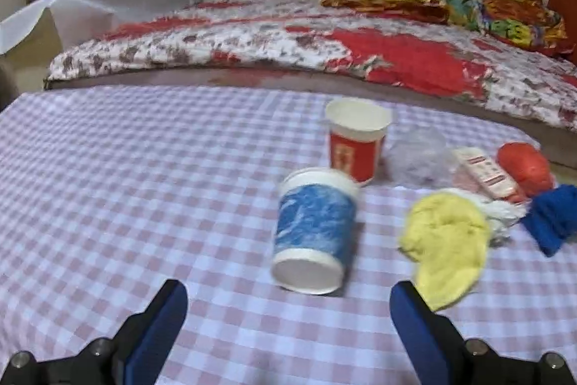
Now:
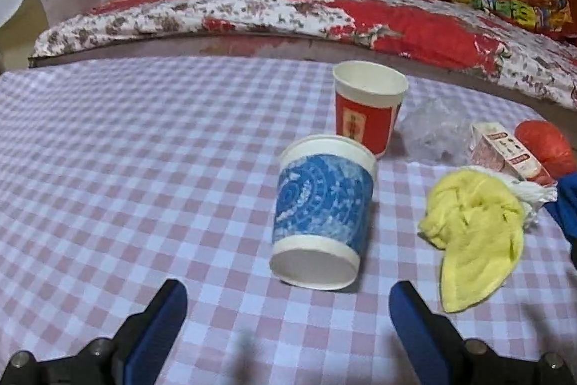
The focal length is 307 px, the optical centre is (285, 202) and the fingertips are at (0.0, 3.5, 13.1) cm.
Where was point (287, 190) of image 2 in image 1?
[285, 213]
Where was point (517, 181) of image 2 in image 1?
[489, 201]
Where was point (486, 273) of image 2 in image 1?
[453, 281]
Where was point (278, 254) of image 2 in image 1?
[277, 264]
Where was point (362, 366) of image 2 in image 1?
[347, 359]
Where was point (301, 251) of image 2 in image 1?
[295, 261]
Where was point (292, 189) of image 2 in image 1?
[289, 212]
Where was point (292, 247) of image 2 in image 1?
[288, 257]
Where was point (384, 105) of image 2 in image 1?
[369, 140]
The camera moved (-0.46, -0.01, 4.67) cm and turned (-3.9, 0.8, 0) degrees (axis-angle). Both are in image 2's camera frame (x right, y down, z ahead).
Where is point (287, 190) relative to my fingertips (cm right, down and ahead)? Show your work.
Match in image 1: (285, 213)
Lens distortion: small
With the camera's turn undone = (285, 213) rotated by (3.9, -0.8, 0) degrees = (281, 192)
Shift in x = 281 - 287 = -6 px, too small to triangulate
Estimated depth ~ 19.2 cm
Right of the camera = (x - centre x) * depth / focal length = (287 - 285) * 19.2 / 307 = 0.1 cm
Down from the camera = (y - centre y) * depth / focal length = (190 - 202) * 19.2 / 307 = -0.8 cm
From the fingertips = (right, down, depth) - fingertips = (0.1, -0.8, 19.2) - (0.0, 3.5, 13.1) = (0.1, -4.3, 6.1) cm
Would closing now pinch that exact spot? no
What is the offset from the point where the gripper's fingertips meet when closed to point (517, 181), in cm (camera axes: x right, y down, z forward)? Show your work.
Match in image 1: (489, 201)
Lens distortion: too large to triangulate
Estimated depth ~ 21.1 cm
Right of the camera ~ 20.3 cm
Down from the camera ~ -1.9 cm
From the fingertips = (right, down, depth) - fingertips = (20.3, -1.9, 21.1) - (0.0, 3.5, 13.1) = (20.3, -5.4, 8.0) cm
Would closing now pinch that exact spot? no
